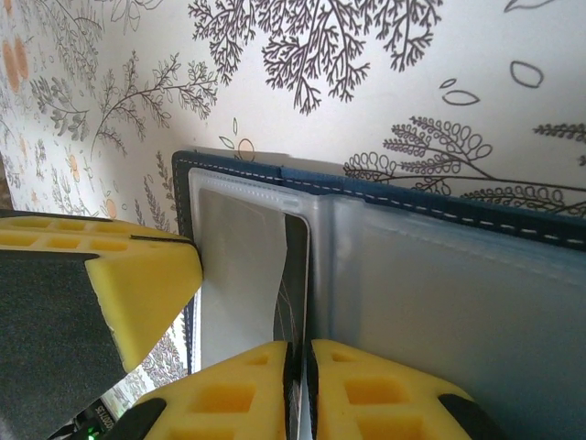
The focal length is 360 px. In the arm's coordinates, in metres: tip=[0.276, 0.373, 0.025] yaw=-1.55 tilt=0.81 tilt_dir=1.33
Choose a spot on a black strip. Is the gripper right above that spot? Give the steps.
Black strip: pixel (295, 266)
Going straight down, the gripper lands at: (304, 353)
Offset right in the image ≈ -0.005 m
Offset up in the image ≈ 0.022 m
Image right, in the arm's axes = (cos(yaw), sin(yaw)) = (cos(-1.55), sin(-1.55)) = (0.021, -1.000)
Image up, in the arm's axes = (-sin(yaw), cos(yaw)) = (1.000, 0.021)
Move = offset right · image right + offset up · image up = -0.005 · (0.021, -1.000) + 0.022 · (1.000, 0.021) = (0.022, 0.005) m
Goal = tip + move = (0.276, 0.373) + (0.022, 0.005) = (0.298, 0.378) m
Distance to move = √(0.022² + 0.005²) = 0.023 m
Lined up (within 0.02 m)? 0.023 ≥ 0.02, so no
